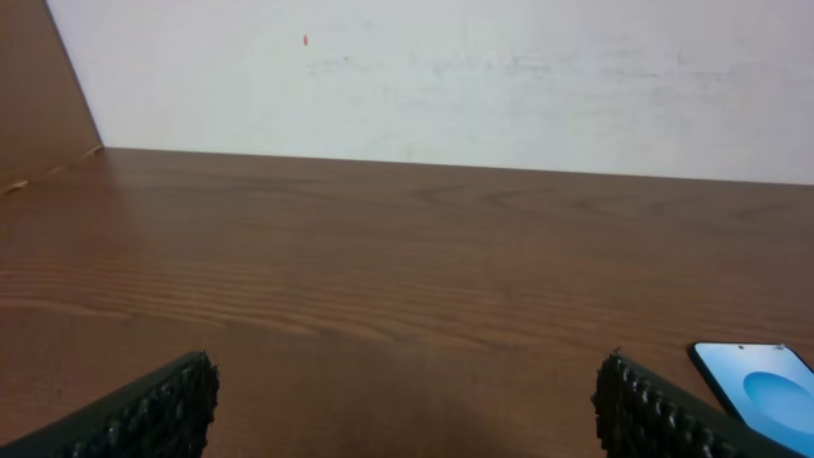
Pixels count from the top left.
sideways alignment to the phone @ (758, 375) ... 25 centimeters to the right.
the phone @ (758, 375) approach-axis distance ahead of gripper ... 15 centimeters.
